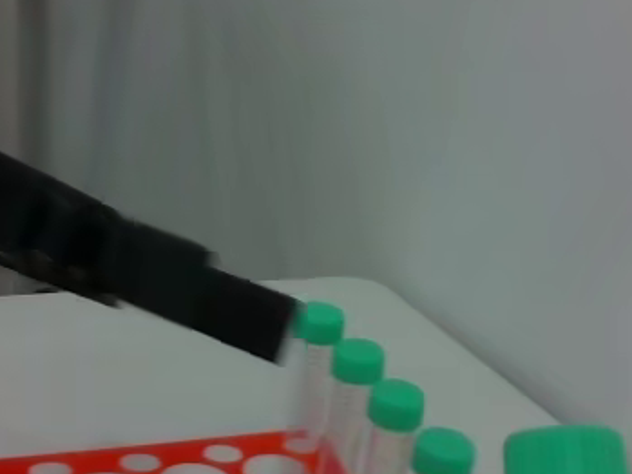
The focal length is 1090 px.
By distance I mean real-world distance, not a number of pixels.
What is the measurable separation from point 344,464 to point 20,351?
0.871 feet

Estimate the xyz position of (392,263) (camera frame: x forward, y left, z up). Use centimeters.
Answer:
(77.8, -5.4, -1.9)

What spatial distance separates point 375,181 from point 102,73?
573 mm

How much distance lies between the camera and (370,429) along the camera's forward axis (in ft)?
1.279

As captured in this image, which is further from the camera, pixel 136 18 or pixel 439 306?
pixel 136 18

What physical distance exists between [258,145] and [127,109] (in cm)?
30.8

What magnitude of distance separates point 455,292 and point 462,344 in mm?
35

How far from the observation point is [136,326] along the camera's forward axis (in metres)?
0.672

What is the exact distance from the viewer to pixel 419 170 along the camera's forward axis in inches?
29.24

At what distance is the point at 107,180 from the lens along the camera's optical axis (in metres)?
1.279

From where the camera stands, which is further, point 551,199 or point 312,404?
point 551,199

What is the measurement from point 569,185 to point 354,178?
0.749ft

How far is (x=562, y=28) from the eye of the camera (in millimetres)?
618

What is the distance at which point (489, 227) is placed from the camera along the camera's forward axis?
2.233 feet

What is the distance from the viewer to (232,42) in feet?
3.193

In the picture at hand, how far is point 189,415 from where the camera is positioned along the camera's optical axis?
579 mm

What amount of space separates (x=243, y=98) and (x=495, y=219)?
1.157 ft

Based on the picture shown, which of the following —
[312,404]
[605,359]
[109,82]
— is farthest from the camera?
[109,82]

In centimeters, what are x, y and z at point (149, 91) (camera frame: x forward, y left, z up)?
(114.8, 17.3, 15.1)

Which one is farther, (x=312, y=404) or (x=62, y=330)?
(x=62, y=330)

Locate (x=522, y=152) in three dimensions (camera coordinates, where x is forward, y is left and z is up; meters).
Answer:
(0.651, -0.122, 0.050)

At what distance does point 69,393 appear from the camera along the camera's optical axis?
22.96 inches

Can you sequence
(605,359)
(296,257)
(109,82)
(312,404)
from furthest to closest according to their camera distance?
(109,82)
(296,257)
(605,359)
(312,404)
